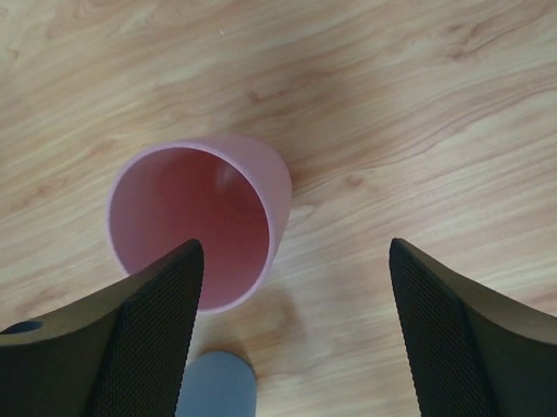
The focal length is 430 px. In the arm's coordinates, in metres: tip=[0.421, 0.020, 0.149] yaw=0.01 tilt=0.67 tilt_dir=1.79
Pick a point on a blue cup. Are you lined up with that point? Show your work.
Blue cup: at (210, 408)
Spot straight below the gripper: (331, 183)
Gap right in the image ≈ -0.064 m
Gap up in the image ≈ -0.127 m
Image right, in the arm's axes = (cos(yaw), sin(yaw)) = (cos(0.01), sin(0.01)) = (1.000, 0.010)
Image up, in the arm's axes = (-sin(yaw), cos(yaw)) = (-0.010, 1.000)
Move = gap right × image right + gap up × image up = -0.064 × (1.000, 0.010) + (-0.127) × (-0.010, 1.000) = (-0.063, -0.128) m
Goal = tip + move = (0.421, 0.020) + (-0.063, -0.128) = (0.358, -0.108) m
Distance to move = √((-0.063)² + (-0.128)²) = 0.143 m
Lined up (within 0.02 m)? 0.143 ≥ 0.02, so no
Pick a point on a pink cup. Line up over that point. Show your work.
Pink cup: at (199, 222)
Spot straight below the gripper: (331, 183)
Gap right in the image ≈ -0.073 m
Gap up in the image ≈ -0.018 m
Image right, in the arm's axes = (cos(yaw), sin(yaw)) = (cos(0.01), sin(0.01)) = (1.000, 0.010)
Image up, in the arm's axes = (-sin(yaw), cos(yaw)) = (-0.010, 1.000)
Move = gap right × image right + gap up × image up = -0.073 × (1.000, 0.010) + (-0.018) × (-0.010, 1.000) = (-0.073, -0.019) m
Goal = tip + move = (0.421, 0.020) + (-0.073, -0.019) = (0.348, 0.001) m
Distance to move = √((-0.073)² + (-0.019)²) = 0.075 m
Lined up already (within 0.02 m)? 0.075 ≥ 0.02, so no
